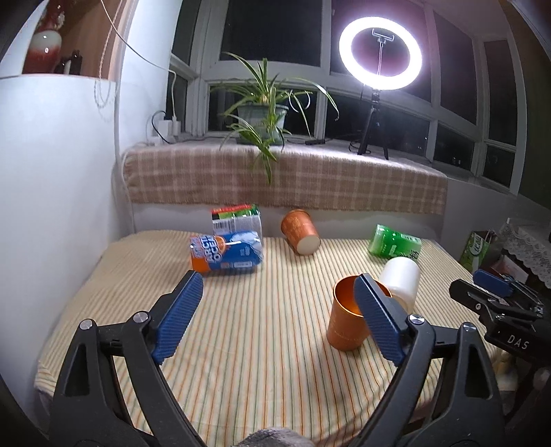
more remote of the bag at (238, 220) and the orange metal cup at (346, 323) ... the bag
more remote of the blue-orange can at (226, 252) and the table at (269, 344) ... the blue-orange can
more remote of pixel (154, 166) and the white cup at (401, 276) ... pixel (154, 166)
more remote of the green bottle at (394, 244) and the checked cushion at (282, 179) ... the checked cushion
more remote of pixel (212, 293) and pixel (169, 241) ... pixel (169, 241)
more remote of the orange paper cup at (300, 231) and pixel (187, 58) ... pixel (187, 58)
estimated 3D distance, the white cup at (401, 276) to the checked cushion at (282, 179) ... 32.2 cm
viewer distance to pixel (159, 338) ... 6.0 cm
